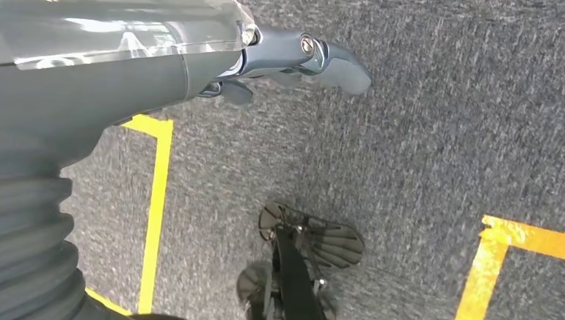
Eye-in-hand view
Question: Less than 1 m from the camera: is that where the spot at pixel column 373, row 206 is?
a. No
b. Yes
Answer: b. Yes

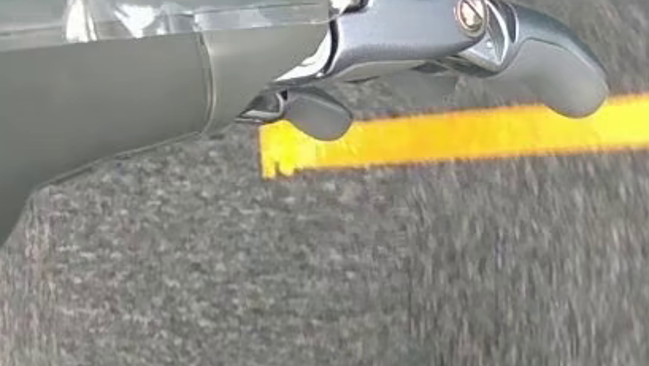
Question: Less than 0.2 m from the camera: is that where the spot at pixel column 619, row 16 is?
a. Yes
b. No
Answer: b. No

